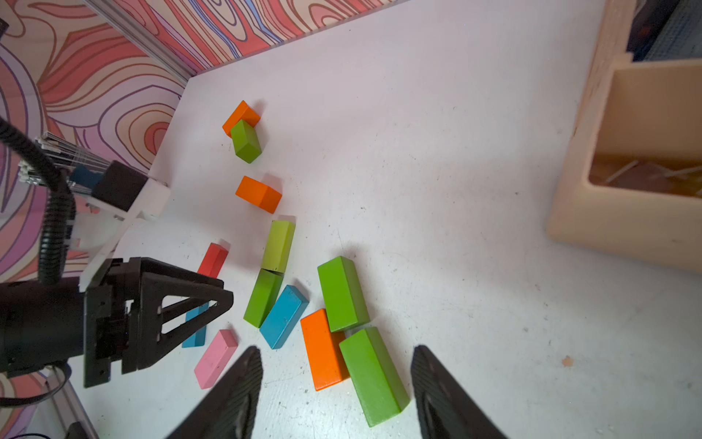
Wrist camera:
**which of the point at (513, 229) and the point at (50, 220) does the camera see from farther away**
the point at (513, 229)

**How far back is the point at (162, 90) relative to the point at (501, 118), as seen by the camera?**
42.7 cm

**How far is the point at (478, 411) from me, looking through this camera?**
6.3 cm

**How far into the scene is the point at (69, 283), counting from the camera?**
18.8 cm

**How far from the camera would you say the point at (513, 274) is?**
19.5 cm

